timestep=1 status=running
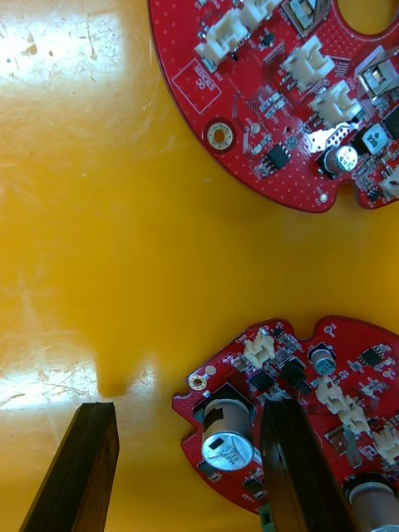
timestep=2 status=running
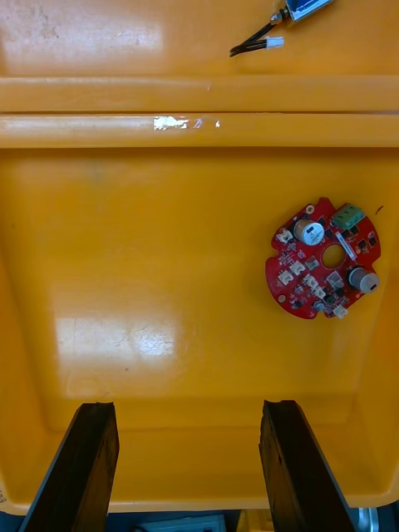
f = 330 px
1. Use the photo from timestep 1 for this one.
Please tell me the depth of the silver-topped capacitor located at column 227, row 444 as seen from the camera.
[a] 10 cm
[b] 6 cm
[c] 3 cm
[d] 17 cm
[a]
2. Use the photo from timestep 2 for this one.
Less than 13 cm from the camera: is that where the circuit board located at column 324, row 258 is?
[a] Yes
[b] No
[b]
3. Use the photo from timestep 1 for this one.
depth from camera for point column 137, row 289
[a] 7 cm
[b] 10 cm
[b]
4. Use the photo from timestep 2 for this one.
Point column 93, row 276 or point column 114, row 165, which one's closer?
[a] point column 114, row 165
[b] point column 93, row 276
[a]
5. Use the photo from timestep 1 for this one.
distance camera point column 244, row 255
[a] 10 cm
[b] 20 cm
[a]
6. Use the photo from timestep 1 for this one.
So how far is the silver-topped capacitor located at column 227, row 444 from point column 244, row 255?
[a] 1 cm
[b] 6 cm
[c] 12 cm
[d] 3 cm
[b]
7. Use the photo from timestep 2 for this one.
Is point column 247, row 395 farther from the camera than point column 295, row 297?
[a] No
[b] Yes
[b]
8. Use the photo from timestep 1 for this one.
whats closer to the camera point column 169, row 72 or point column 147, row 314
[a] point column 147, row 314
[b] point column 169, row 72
[b]
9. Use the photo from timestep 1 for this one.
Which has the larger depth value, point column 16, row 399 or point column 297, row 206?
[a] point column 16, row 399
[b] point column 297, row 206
[a]
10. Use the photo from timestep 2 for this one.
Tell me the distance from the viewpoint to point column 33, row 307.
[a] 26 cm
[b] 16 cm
[a]
